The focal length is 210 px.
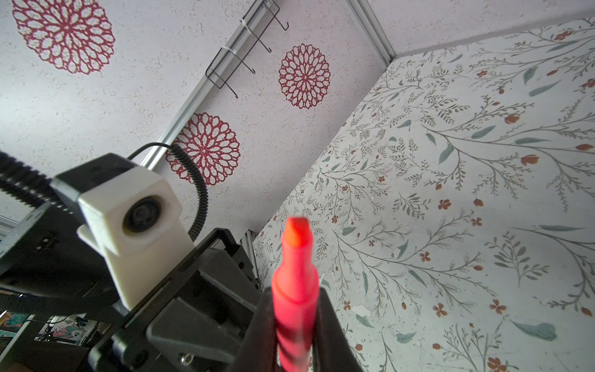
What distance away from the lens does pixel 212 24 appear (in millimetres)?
531

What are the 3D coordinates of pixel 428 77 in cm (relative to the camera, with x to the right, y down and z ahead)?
(30.7, -22.5, 48.1)

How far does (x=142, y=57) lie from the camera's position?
50.9 centimetres

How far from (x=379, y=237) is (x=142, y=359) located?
335 millimetres

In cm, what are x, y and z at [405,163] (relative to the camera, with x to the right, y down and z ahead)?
(21.2, -3.1, 40.0)

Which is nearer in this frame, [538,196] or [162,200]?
[162,200]

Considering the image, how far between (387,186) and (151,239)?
387mm

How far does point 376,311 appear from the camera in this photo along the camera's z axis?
0.984ft

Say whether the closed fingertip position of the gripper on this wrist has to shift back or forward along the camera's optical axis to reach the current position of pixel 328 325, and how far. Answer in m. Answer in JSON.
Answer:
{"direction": "back", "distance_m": 0.025}

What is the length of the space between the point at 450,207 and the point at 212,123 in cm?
58.9

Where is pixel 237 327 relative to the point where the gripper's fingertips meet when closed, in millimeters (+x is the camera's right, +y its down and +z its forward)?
(-42, 52, 61)

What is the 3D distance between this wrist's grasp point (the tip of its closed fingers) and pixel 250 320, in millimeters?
72

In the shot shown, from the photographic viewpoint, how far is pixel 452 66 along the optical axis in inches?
17.42

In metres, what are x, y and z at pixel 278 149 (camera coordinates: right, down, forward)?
(-0.057, -0.097, 0.695)

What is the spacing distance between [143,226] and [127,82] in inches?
23.17

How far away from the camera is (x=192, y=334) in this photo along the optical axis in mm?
110

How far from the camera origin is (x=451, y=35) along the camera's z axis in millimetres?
501

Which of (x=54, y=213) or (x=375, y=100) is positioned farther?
(x=375, y=100)

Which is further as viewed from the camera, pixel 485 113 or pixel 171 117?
pixel 171 117

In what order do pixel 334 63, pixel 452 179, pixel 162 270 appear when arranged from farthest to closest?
1. pixel 334 63
2. pixel 452 179
3. pixel 162 270

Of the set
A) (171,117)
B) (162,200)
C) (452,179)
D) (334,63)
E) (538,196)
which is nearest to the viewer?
(162,200)

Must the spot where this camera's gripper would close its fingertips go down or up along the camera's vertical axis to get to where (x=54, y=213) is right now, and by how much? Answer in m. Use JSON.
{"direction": "up", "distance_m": 0.029}

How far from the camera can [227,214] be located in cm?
71.0

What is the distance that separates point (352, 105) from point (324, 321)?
29.38 inches

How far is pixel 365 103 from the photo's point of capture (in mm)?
621

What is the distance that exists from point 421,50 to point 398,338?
65.3 centimetres

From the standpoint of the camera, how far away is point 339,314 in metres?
0.338
